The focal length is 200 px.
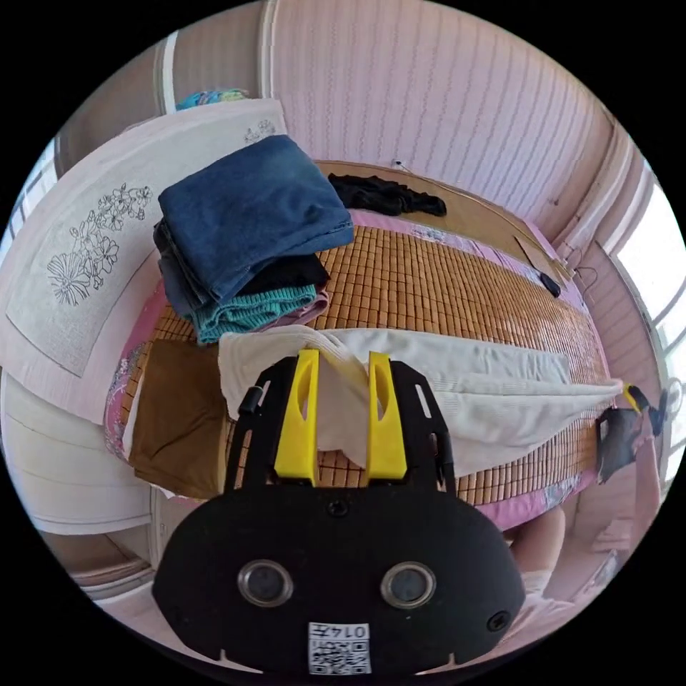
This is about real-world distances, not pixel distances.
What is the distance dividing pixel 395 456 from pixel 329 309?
1.449 ft

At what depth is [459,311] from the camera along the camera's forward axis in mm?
518

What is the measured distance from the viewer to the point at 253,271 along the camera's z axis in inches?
10.66

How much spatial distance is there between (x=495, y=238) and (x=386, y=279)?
32.66 inches

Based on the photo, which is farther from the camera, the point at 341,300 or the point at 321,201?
the point at 341,300

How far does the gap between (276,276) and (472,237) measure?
3.060ft

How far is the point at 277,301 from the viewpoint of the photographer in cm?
33.1

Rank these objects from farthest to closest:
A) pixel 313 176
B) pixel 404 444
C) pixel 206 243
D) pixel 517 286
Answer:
pixel 517 286 → pixel 313 176 → pixel 206 243 → pixel 404 444

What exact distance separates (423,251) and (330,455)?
68.3cm

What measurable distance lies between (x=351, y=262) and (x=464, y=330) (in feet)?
1.24

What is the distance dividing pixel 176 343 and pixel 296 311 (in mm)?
282

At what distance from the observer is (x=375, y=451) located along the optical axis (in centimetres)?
6.7

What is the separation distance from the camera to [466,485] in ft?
1.05

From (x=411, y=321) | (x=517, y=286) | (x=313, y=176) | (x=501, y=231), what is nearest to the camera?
(x=313, y=176)

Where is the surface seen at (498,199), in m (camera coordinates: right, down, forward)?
(1.280, -1.258, 1.087)

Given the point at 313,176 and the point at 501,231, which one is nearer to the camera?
the point at 313,176

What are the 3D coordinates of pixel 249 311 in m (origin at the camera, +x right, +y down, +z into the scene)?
(-0.167, -0.067, 0.323)

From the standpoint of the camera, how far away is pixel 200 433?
11.87 inches

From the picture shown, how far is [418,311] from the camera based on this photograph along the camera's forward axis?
1.629 ft

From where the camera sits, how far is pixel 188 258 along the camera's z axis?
0.21 m

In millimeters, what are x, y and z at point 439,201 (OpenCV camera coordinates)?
(471, -743, 779)

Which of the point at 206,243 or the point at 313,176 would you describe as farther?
the point at 313,176

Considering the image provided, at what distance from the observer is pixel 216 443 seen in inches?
12.17
